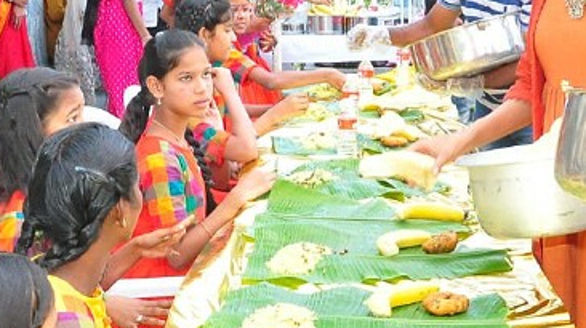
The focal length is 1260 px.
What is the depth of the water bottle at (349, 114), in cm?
428.5
